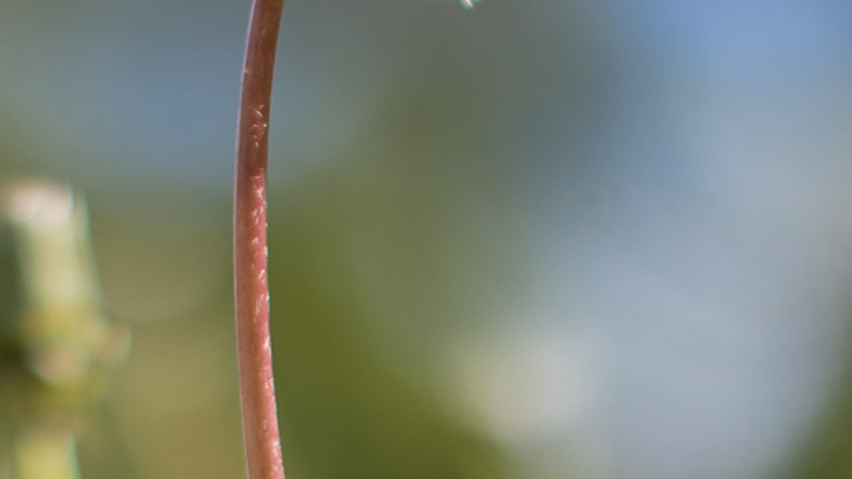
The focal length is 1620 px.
In three-dimensional space, how far apart are the closed dandelion bud seen at (42, 308) and pixel (47, 373)?
Answer:
around 9 millimetres
What's the depth of the closed dandelion bud seen at (42, 308) in this frame?
Answer:
around 189 millimetres
i need the depth for pixel (47, 373)
Answer:
around 193 millimetres
